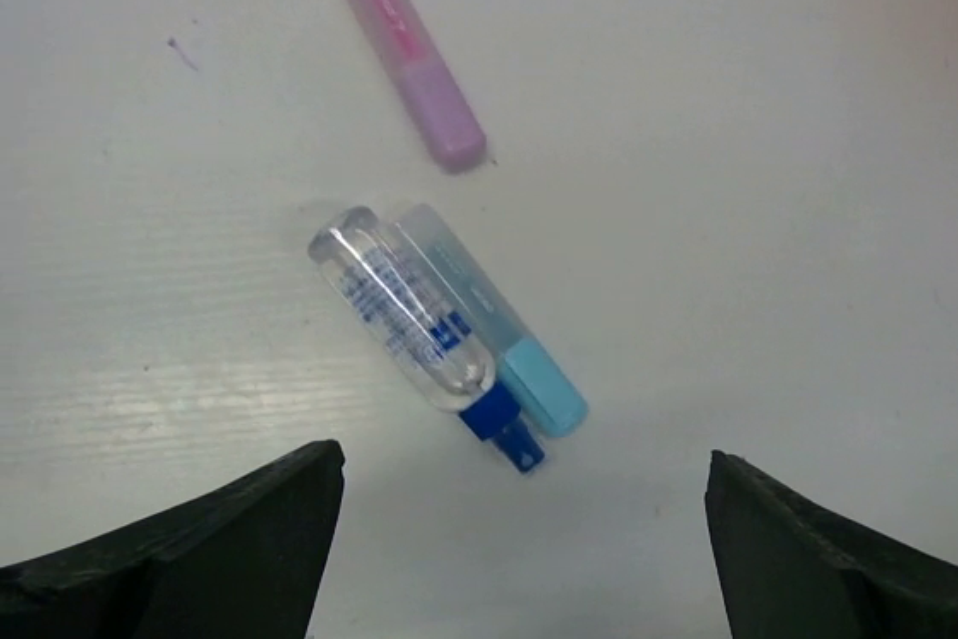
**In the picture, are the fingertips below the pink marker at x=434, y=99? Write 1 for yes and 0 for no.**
1.

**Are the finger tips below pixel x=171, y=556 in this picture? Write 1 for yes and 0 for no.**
0.

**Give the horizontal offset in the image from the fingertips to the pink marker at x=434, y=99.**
Should be 44 mm left.

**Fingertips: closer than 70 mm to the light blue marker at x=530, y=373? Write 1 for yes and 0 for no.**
0

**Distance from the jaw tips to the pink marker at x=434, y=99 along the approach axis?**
Close to 194 mm.

